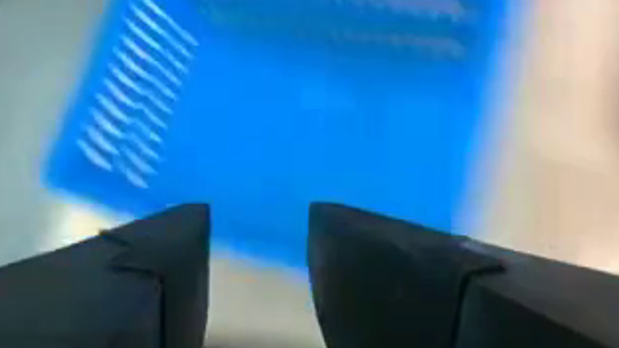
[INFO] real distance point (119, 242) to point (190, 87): 455 millimetres
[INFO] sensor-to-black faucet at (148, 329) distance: no black faucet in this image
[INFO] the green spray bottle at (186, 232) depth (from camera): green spray bottle not visible
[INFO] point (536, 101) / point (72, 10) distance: 1240 millimetres
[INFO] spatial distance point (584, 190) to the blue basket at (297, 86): 201 millimetres
